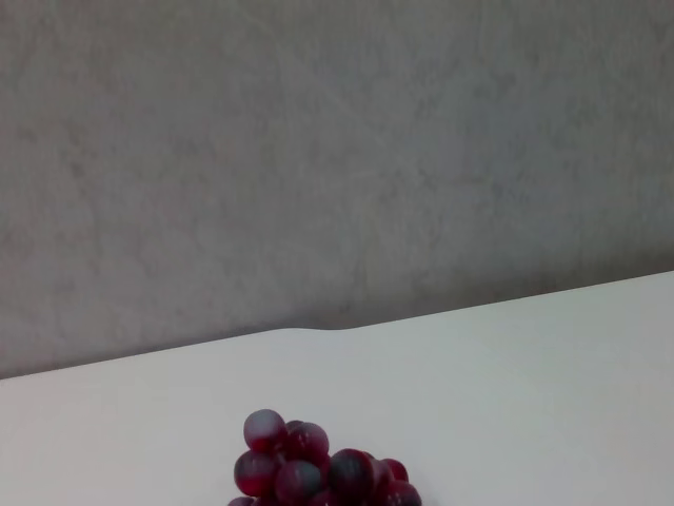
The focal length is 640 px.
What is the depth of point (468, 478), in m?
0.314
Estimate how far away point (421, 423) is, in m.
0.363
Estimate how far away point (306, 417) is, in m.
0.384
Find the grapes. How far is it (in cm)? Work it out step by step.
Location: (316, 474)
Opposite edges: (275, 488), (321, 473)
Size in the image = sqrt((321 - 275)^2 + (488 - 473)^2) = 48 px
Physical size ≈ 1.8 cm
Depth = focal length * physical size / size in the image = 640 * 1.8 / 48 = 24.0 cm
